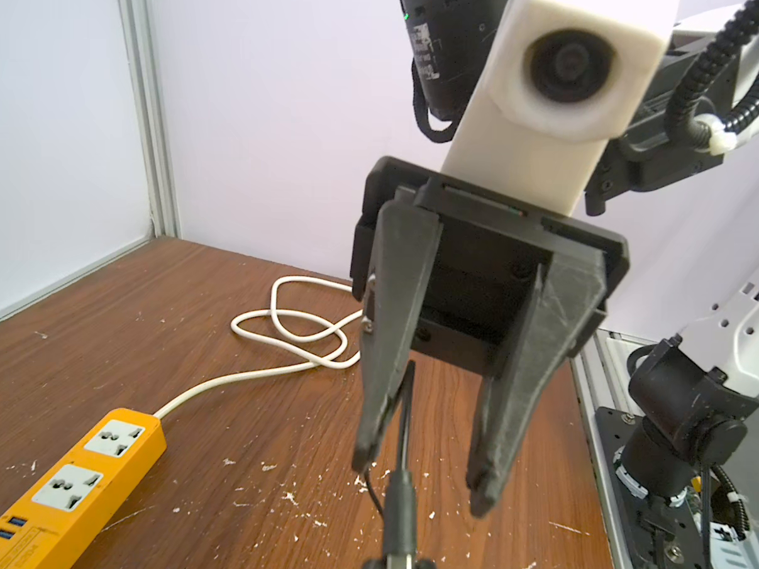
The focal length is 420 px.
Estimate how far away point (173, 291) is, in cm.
60.8
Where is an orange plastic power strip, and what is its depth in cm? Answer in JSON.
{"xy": [12, 566], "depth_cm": 27.4}
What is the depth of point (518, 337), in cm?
12.6
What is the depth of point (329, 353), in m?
0.538
